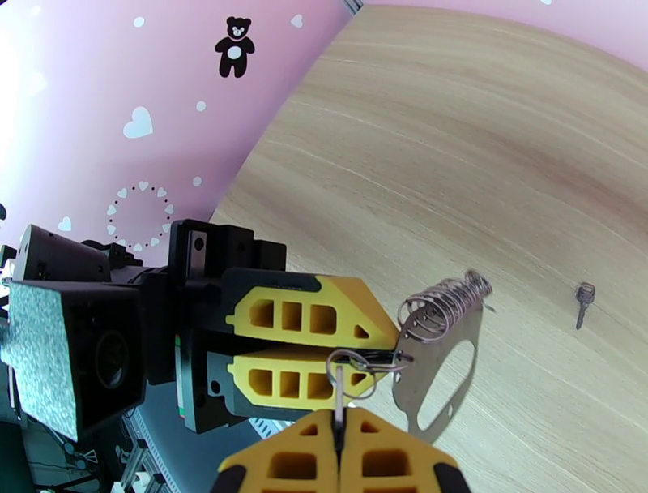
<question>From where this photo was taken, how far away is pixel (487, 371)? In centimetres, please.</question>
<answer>35.1 cm, roughly.</answer>
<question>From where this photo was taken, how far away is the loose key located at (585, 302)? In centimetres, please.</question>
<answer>30.7 cm, roughly.</answer>
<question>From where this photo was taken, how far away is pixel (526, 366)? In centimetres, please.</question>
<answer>32.8 cm, roughly.</answer>
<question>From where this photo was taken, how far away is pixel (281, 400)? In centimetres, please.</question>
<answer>11.8 cm, roughly.</answer>
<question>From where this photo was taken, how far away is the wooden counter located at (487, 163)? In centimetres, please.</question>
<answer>42.2 cm, roughly.</answer>
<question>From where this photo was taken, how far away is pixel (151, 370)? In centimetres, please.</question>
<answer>12.9 cm, roughly.</answer>
